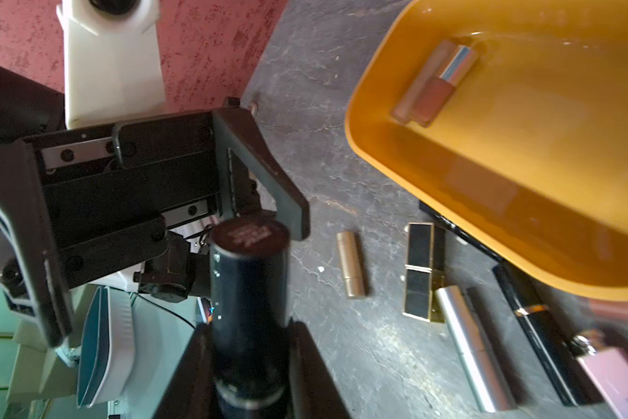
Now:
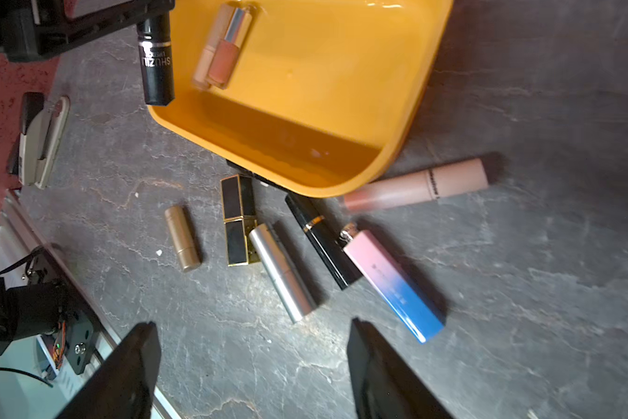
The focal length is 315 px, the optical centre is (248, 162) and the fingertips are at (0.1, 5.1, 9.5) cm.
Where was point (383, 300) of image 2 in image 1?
out of view
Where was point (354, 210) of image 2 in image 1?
[601, 315]
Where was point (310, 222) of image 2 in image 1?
[527, 307]
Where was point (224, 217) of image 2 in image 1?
[407, 262]
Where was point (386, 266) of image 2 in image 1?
out of view
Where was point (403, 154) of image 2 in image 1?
out of view
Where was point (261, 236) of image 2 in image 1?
[452, 298]
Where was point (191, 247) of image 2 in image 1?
[358, 278]
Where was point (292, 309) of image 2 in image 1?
[483, 396]
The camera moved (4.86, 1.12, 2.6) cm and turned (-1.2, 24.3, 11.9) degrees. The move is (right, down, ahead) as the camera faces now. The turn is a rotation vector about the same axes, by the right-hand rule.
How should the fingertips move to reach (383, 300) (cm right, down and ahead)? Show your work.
Match in image 1: out of view, so can't triangulate
Estimated depth: about 22.7 cm
Right of the camera: about 9.7 cm
Down from the camera: about 9.3 cm
Offset = (right, down, depth) - fingertips = (9.7, 9.3, 22.7) - (0.1, 5.1, 9.5) = (9.6, 4.2, 13.2) cm
Between the fingers? no
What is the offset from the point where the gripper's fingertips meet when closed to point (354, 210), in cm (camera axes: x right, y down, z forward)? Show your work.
Match in image 1: (601, 315)
Lens distortion: small
With the camera's turn undone = (601, 315) rotated by (1.2, -24.3, -11.9) degrees = (402, 223)
Parallax in x = 402 - 354 = 48 px
Pixels from centre = 402 - 248 = 154 px
Depth = (focal length * move right - pixels from centre * move ahead) / parallax = (315 * 4.86 - 154 * 2.6) / 48 = (1530.9 - 400.4) / 48 = 1130.5 / 48 = 23.6 cm
Right of the camera: about 7.9 cm
Down from the camera: about 3.3 cm
Offset = (right, down, depth) - fingertips = (7.9, 3.3, 23.6) - (0.1, 5.1, 9.5) = (7.8, -1.8, 14.1) cm
Between the fingers? no
